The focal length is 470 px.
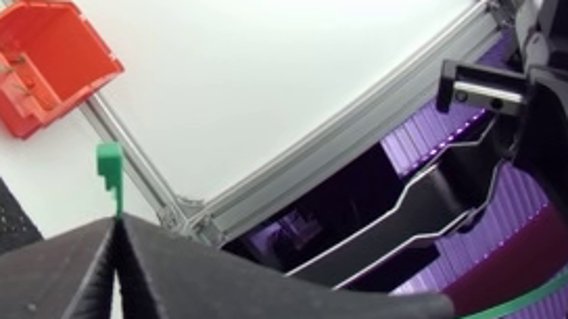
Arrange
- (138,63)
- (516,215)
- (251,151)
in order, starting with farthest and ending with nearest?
(516,215) → (251,151) → (138,63)

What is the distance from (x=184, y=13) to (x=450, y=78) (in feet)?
2.146

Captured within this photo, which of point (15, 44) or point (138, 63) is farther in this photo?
point (138, 63)

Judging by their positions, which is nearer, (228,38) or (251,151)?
(228,38)

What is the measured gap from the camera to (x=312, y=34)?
0.817m

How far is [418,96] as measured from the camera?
32.44 inches

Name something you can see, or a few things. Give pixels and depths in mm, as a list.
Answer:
- red box (36,67): 667 mm

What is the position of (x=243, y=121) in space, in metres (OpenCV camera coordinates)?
(-0.073, -0.067, 0.844)

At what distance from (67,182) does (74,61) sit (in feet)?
0.674

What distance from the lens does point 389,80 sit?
81.4 cm

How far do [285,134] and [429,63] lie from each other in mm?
292

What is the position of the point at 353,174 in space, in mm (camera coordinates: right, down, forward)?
(275, 60, 1838)

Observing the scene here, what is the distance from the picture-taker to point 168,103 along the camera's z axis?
2.706 ft

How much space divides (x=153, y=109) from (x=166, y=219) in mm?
202

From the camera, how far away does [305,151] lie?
0.825 m

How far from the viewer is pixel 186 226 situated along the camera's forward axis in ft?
2.697

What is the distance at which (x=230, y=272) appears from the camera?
6.5 centimetres

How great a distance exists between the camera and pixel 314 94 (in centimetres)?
84.3
